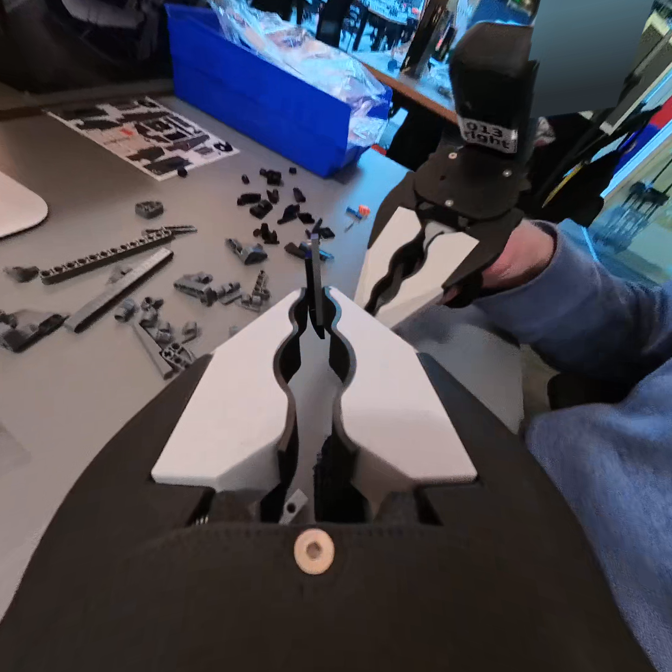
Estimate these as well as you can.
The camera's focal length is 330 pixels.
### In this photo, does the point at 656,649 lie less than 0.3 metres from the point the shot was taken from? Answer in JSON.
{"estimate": true}

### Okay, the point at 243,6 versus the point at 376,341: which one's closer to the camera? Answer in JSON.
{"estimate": "point at 376,341"}

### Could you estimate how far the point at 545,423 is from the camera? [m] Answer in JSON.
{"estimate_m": 0.277}

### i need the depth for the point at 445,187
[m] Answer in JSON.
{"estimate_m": 0.234}

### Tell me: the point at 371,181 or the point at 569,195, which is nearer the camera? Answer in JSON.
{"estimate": "point at 371,181"}

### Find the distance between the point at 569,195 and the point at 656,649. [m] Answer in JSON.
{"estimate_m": 2.176}

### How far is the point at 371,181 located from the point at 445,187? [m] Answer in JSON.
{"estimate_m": 0.332}

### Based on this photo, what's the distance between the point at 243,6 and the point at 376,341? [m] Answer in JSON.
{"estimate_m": 0.643}

